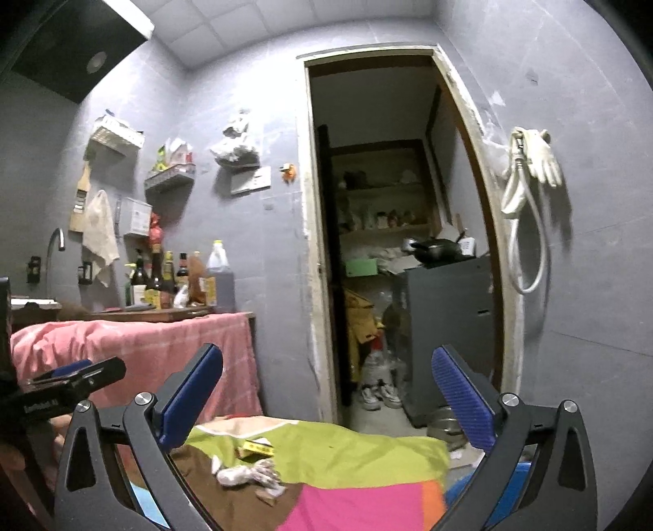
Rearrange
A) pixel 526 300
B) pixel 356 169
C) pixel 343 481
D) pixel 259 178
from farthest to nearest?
pixel 356 169, pixel 259 178, pixel 526 300, pixel 343 481

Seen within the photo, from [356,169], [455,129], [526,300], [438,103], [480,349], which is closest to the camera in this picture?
[526,300]

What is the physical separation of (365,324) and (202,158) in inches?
57.28

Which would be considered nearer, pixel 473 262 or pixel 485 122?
pixel 485 122

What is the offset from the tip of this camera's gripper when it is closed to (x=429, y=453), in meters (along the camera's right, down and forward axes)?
(0.164, 0.248, 0.163)

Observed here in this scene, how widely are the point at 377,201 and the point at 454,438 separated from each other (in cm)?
187.3

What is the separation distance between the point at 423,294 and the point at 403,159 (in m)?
1.538

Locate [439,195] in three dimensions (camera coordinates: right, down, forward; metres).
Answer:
(0.963, -0.637, 1.871)

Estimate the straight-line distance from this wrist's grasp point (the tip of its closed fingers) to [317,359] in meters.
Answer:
0.749

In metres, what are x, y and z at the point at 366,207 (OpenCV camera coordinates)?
(0.373, -0.566, 2.121)

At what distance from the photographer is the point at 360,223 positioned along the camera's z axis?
211.5 centimetres

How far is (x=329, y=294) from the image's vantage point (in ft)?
3.009

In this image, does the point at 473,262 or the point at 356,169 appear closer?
the point at 473,262

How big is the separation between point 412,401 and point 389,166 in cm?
192.5

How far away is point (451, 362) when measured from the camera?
0.094 m

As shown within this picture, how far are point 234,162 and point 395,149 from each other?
5.788 feet

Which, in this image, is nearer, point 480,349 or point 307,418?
point 307,418

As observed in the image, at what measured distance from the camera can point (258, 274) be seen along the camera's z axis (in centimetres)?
88.1

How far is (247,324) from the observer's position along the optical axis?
793 millimetres

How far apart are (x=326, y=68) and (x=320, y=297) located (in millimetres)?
1174

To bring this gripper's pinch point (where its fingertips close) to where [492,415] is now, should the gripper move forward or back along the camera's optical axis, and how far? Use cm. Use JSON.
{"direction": "back", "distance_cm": 7.0}

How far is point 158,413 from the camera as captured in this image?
6.0 cm

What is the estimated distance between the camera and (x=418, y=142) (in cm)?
199.6

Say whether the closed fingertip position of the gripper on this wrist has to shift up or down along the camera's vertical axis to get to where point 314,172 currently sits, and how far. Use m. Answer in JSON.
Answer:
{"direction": "up", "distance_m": 0.416}

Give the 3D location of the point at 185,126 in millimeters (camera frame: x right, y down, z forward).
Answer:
(-742, -786, 1031)

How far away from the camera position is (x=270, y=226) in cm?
88.6

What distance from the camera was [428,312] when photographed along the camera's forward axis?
43.33 inches
